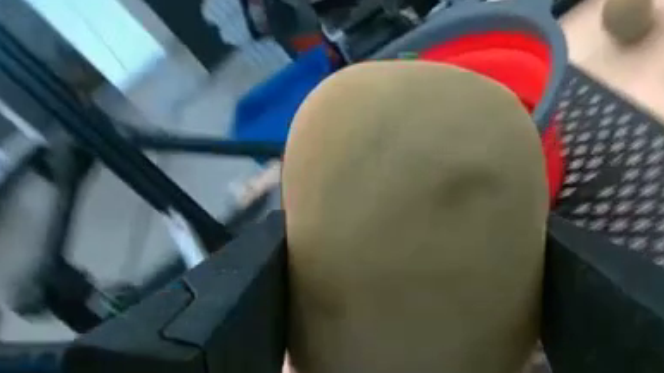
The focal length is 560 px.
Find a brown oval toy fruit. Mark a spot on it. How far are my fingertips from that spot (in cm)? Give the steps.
Where the fingertips would meet: pixel (406, 230), depth ≈ 10.9 cm
Brown oval toy fruit: pixel (415, 186), depth ≈ 8.4 cm
Ahead = object depth - fingertip depth = 8.4 - 10.9 = -2.5 cm
Right of the fingertips ≈ -0.1 cm
Down from the fingertips ≈ -1.1 cm
Straight-line distance = √(ahead² + right² + down²) = √((-2.5)² + (-0.1)² + (-1.1)²) = 2.7 cm
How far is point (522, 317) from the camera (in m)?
0.09
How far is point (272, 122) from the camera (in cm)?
233.5
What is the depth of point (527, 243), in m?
0.09
